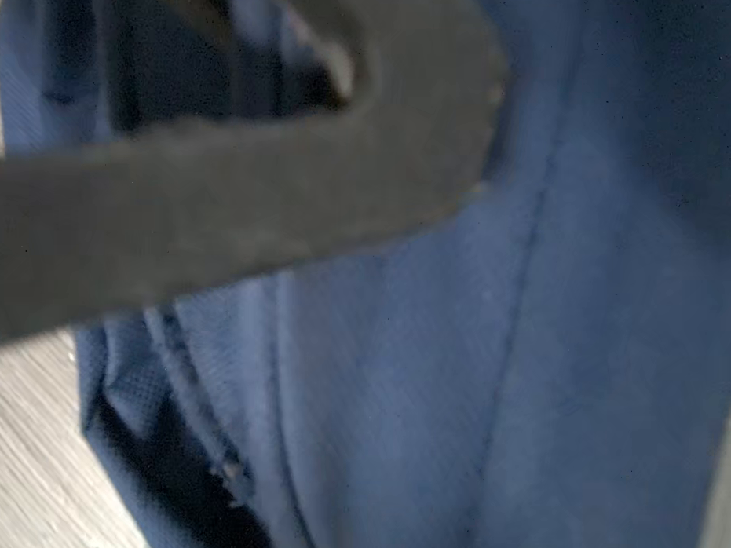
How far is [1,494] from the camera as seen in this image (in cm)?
15.4

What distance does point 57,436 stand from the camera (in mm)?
153

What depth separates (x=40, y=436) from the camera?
0.502ft

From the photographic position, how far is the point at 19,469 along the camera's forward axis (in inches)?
6.05

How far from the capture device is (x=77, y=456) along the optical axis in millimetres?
151
